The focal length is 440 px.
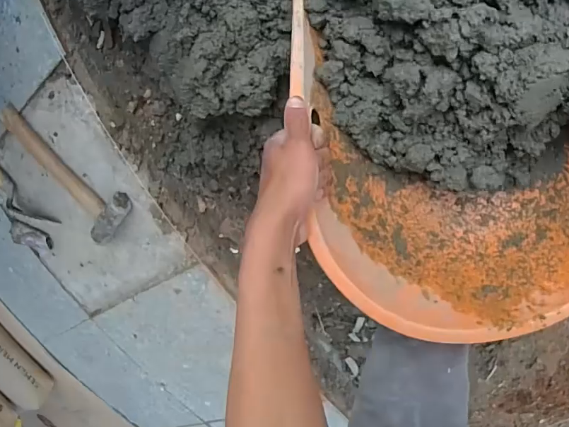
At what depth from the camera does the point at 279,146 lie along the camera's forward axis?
377 mm

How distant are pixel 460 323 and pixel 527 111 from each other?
0.739ft

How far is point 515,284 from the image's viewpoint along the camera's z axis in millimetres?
426

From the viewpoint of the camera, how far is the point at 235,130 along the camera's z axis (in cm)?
60.1

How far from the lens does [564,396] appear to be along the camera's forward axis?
0.834 metres

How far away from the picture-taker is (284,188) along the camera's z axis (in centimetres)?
35.8

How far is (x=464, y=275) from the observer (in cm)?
47.0

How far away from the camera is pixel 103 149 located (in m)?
0.650

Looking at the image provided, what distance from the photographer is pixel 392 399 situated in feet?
1.387

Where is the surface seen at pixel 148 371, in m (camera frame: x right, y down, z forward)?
(-0.341, 0.350, 0.948)

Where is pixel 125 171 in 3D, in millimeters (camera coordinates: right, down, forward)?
(-256, -68, 654)

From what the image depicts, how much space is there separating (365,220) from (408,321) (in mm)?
137

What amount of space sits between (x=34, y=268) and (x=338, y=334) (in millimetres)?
679

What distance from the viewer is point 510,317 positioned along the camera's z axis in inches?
15.18

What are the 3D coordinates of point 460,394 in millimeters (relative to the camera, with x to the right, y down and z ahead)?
(189, 205, 429)
